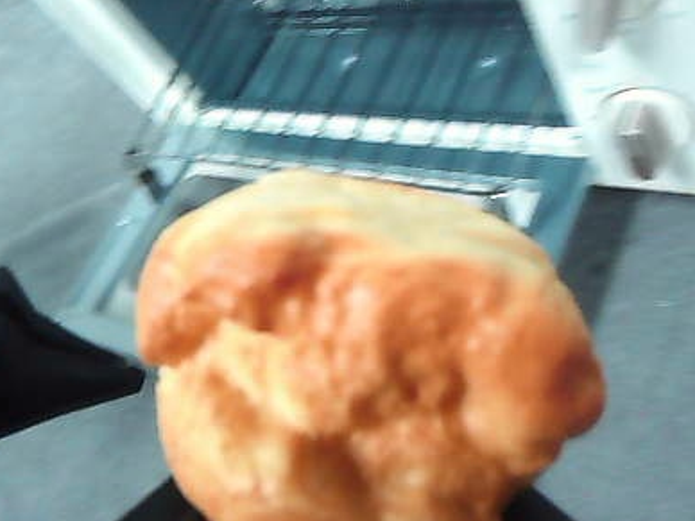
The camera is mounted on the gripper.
The bread @ x=369, y=396 further away than the spot at x=656, y=459? True or false? -> False
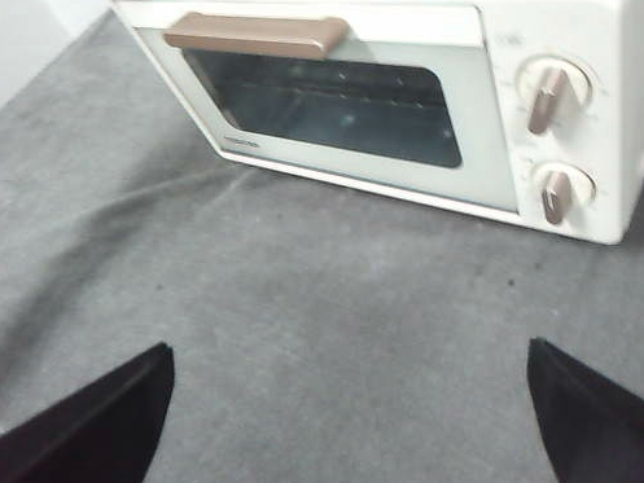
The oven @ x=442, y=66 further away than the spot at x=570, y=64? True or false? -> True
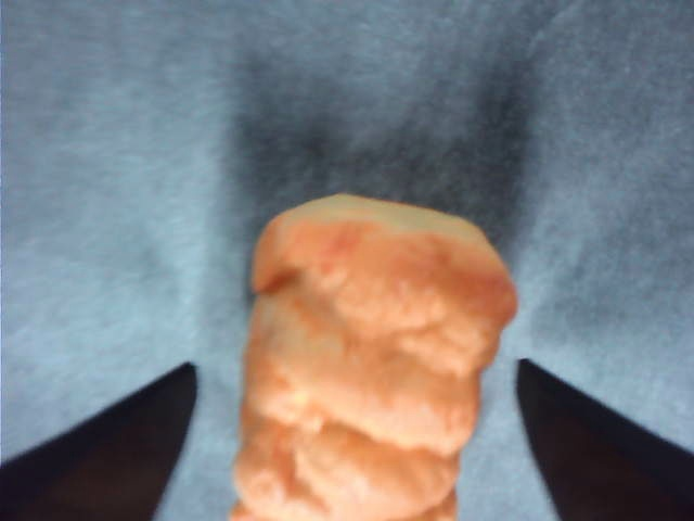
The bread @ x=374, y=369 further away than the spot at x=241, y=76? True or false? -> False
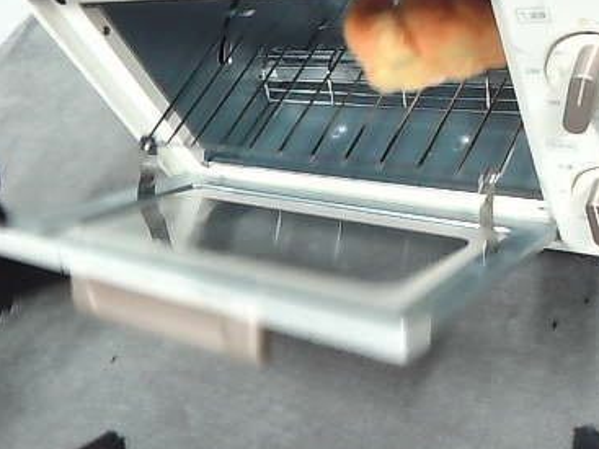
The bread @ x=425, y=33 further away than the spot at x=575, y=54? True or false? -> True
